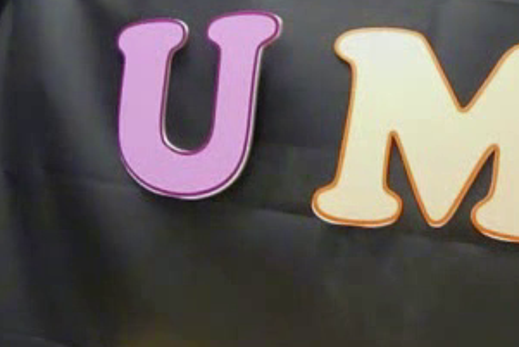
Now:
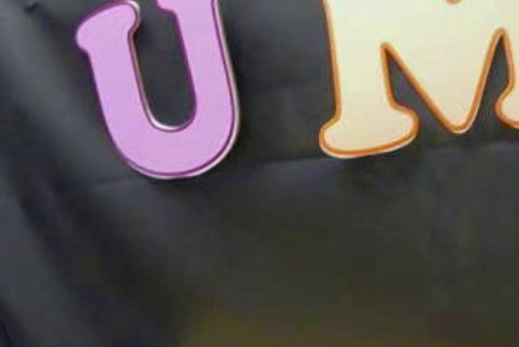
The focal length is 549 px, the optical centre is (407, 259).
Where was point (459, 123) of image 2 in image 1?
[436, 218]
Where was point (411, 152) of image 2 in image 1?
[387, 233]
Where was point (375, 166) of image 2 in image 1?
[352, 236]
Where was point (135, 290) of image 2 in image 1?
[89, 287]
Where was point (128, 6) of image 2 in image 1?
[178, 25]
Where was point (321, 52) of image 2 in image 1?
[336, 123]
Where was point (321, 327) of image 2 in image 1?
out of view
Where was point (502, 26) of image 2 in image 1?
[496, 143]
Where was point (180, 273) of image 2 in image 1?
[140, 284]
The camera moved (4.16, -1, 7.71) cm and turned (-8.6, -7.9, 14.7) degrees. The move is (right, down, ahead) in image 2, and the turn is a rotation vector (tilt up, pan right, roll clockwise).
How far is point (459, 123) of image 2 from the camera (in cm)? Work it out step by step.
Match in image 1: (436, 218)
Lens distortion: too large to triangulate
Estimated depth ≈ 62.6 cm
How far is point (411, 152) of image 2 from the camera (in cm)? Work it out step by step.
Match in image 1: (387, 233)
Lens distortion: too large to triangulate
Estimated depth ≈ 65.0 cm
